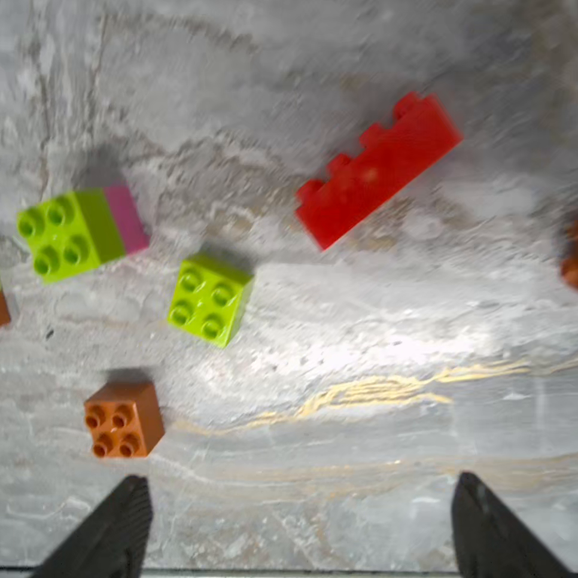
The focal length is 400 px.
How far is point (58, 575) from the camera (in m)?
0.07
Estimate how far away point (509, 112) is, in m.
0.17
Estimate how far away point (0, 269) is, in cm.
23.0
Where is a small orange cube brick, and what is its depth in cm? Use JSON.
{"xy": [124, 419], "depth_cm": 21.2}
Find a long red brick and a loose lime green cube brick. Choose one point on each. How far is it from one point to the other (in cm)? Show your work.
Long red brick: at (378, 170), depth ≈ 15.0 cm
Loose lime green cube brick: at (209, 299), depth ≈ 18.8 cm
Gap across the image ≈ 8.6 cm
Depth gap = 18.8 − 15.0 = 3.8 cm
Distance = √(gap across the image² + depth gap²) = √(8.6² + 3.8²) = 9.4 cm
